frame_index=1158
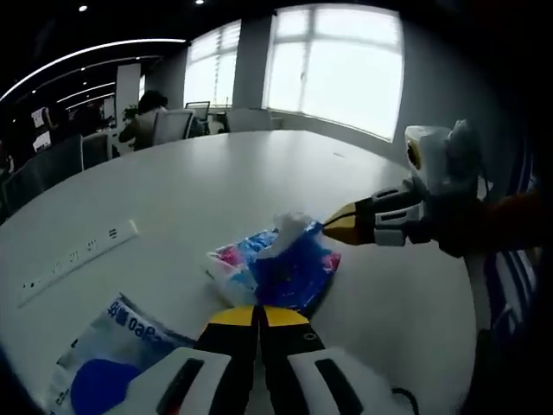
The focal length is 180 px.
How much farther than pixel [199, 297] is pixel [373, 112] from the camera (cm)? 132.6
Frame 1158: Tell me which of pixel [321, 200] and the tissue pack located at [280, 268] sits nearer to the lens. tissue pack located at [280, 268]
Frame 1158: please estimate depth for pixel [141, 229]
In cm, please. 22.8
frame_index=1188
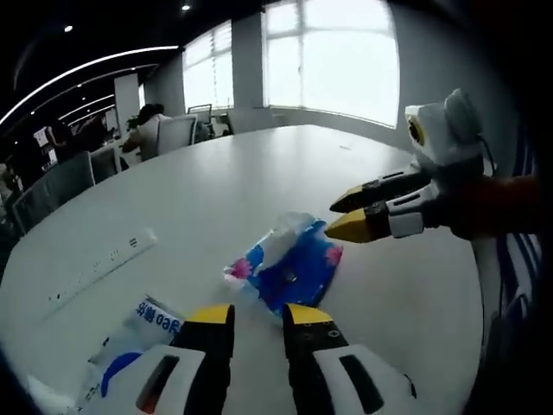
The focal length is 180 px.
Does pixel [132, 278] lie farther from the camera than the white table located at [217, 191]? no
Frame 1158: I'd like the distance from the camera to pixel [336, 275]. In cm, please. 19.3
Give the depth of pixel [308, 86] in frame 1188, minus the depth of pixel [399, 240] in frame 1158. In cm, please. 160.5
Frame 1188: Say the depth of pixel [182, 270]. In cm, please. 22.3
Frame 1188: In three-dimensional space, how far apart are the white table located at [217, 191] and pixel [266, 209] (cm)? 13.4
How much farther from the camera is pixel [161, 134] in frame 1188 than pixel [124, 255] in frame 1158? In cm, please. 82.1
